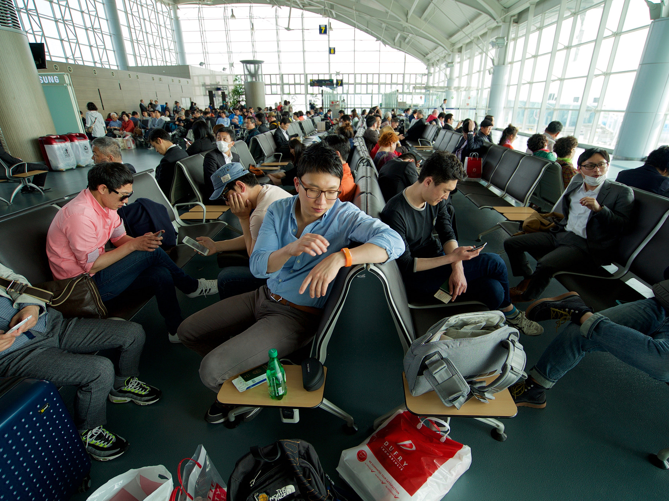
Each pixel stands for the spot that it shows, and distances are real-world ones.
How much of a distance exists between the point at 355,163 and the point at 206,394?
340 centimetres

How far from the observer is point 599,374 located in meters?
2.12

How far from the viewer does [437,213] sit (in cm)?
240

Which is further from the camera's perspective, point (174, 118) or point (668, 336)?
point (174, 118)

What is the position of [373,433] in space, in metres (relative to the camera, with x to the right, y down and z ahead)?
(0.20, 0.90, 1.61)

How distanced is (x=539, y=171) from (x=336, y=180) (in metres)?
3.17

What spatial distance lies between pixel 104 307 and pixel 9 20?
8787 millimetres

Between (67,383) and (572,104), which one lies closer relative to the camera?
(67,383)

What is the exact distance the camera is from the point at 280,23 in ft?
92.3

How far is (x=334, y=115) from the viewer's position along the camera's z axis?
19.8m

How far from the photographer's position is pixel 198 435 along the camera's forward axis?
1812mm

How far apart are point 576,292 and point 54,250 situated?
10.9 feet

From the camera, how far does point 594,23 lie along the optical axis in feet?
30.7

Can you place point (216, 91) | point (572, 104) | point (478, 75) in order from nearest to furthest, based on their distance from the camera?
point (572, 104) → point (478, 75) → point (216, 91)

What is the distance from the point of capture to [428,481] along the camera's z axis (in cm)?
134

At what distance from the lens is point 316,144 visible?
5.46 feet

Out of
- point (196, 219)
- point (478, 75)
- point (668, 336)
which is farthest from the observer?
point (478, 75)

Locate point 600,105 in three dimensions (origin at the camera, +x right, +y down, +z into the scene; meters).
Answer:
(7.99, -4.35, 9.44)

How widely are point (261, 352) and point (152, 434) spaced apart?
862 mm

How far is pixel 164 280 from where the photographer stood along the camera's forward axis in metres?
2.36

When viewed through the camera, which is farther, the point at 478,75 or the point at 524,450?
the point at 478,75

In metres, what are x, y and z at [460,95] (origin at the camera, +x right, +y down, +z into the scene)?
(8.73, -10.72, 22.21)

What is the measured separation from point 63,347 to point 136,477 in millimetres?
1007
